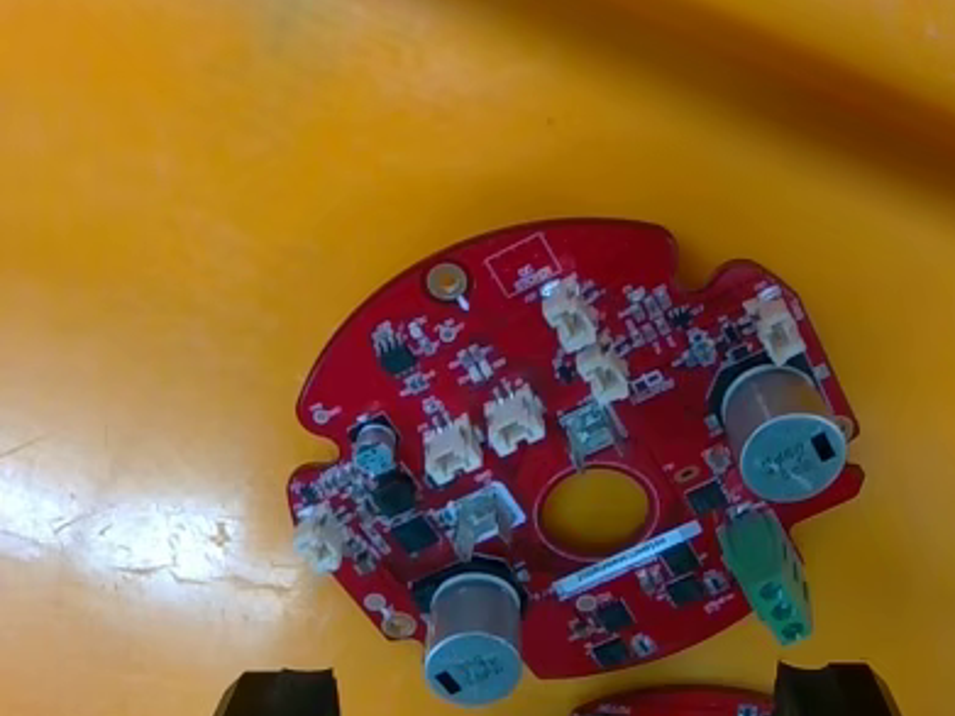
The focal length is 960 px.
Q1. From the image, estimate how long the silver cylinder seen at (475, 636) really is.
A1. 2.1 centimetres

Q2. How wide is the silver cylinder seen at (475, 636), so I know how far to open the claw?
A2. 1.5 centimetres

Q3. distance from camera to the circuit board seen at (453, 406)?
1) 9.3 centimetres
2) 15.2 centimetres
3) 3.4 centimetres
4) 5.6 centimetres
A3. 2

